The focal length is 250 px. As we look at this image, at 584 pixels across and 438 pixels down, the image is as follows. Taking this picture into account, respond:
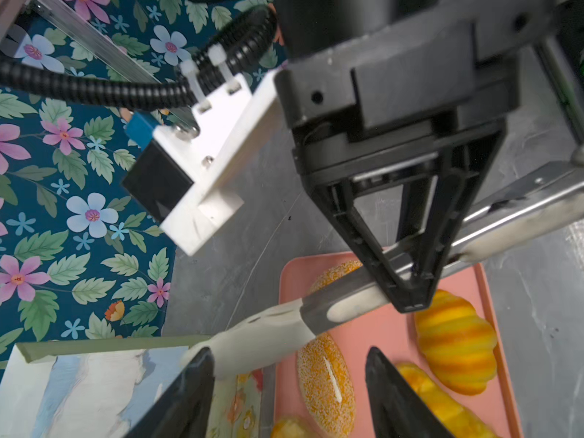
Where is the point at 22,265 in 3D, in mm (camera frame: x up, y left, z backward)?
(-74, 456, -407)

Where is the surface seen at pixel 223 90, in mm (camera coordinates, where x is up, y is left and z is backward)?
(54, 31, -111)

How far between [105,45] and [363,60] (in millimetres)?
741

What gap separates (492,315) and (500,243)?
199 millimetres

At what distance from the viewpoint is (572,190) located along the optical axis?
0.095m

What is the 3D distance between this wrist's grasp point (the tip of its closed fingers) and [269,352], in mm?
57

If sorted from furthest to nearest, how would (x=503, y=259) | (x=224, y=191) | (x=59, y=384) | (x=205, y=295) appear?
(x=205, y=295)
(x=503, y=259)
(x=59, y=384)
(x=224, y=191)

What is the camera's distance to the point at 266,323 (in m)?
0.139

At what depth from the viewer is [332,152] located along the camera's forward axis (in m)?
0.077

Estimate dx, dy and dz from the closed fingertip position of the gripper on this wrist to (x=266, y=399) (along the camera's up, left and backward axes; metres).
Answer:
(-0.203, 0.037, -0.273)

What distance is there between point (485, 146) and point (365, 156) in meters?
0.037

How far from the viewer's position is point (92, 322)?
1.539ft

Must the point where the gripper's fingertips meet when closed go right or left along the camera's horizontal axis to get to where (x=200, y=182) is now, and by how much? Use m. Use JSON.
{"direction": "left", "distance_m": 0.038}

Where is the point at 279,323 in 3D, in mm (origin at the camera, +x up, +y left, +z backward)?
(-54, 7, -136)

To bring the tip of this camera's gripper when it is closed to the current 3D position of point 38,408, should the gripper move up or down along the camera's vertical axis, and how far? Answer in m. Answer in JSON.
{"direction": "down", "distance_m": 0.079}

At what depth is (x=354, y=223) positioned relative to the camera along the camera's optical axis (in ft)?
0.303

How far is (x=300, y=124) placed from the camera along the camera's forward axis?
0.064 metres

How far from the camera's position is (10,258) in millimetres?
398

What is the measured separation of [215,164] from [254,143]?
0.059ft

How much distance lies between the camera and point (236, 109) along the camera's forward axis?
11.2 centimetres

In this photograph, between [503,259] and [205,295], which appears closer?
[503,259]

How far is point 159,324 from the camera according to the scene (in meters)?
0.570

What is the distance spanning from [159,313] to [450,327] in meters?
0.587

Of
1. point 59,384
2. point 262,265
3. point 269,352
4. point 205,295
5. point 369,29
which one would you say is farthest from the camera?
point 205,295

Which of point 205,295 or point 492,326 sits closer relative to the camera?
point 492,326

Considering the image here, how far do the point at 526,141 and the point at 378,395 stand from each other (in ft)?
1.151

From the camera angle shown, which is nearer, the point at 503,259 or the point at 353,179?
the point at 353,179
